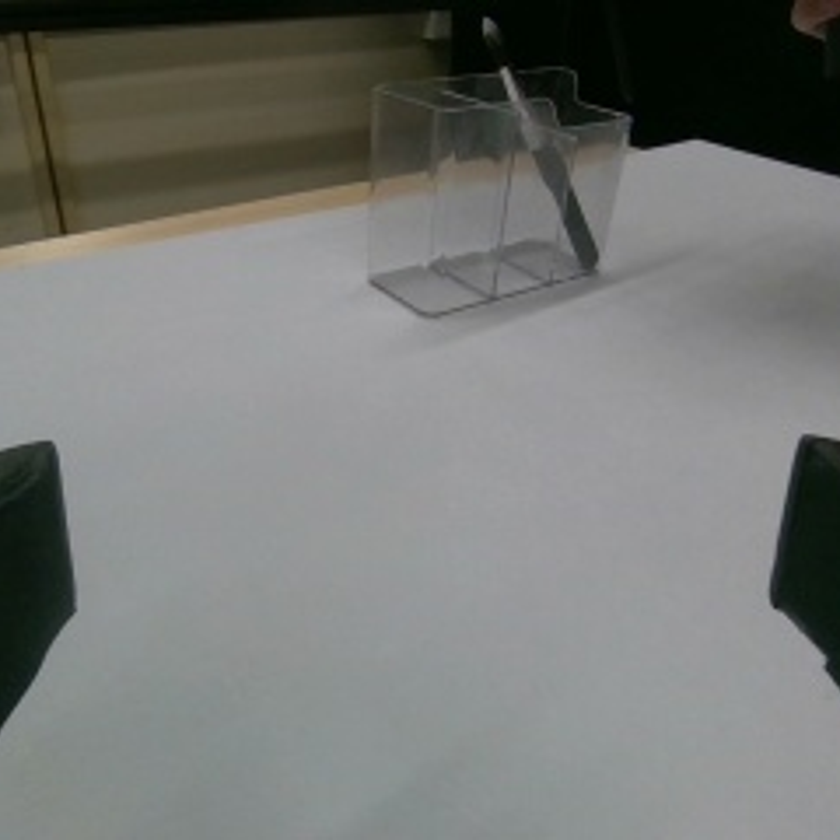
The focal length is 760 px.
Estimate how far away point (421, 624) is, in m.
0.22
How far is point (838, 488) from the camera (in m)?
0.08
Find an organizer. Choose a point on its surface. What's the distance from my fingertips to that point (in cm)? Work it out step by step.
Where the fingertips would meet: pixel (412, 470), depth ≈ 11.4 cm
Organizer: pixel (498, 166), depth ≈ 35.2 cm
Forward = object depth - fingertip depth = 35.2 - 11.4 = 23.8 cm
Right of the fingertips ≈ 6.0 cm
Down from the fingertips ≈ -12.6 cm
Distance = √(forward² + right² + down²) = √(23.8² + 6.0² + (-12.6)²) = 27.6 cm
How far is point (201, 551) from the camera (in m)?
0.24
